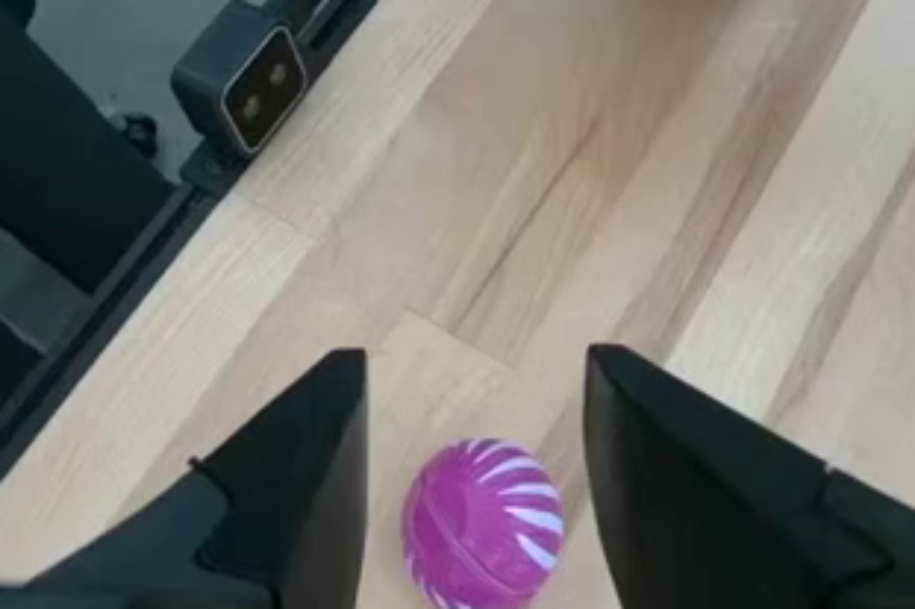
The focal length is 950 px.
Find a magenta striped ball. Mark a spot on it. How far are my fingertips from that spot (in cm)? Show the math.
Where the fingertips would meet: at (469, 383), depth ≈ 10.9 cm
Magenta striped ball: at (483, 516), depth ≈ 28.9 cm
Ahead = object depth - fingertip depth = 28.9 - 10.9 = 18.0 cm
Right of the fingertips ≈ 2.2 cm
Down from the fingertips ≈ 7.1 cm
Total distance = sqrt(ahead^2 + right^2 + down^2) = sqrt(18.0^2 + 2.2^2 + 7.1^2) = 19.5 cm
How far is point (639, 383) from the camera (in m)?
0.09
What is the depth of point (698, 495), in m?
0.07
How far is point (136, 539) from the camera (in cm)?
6.3
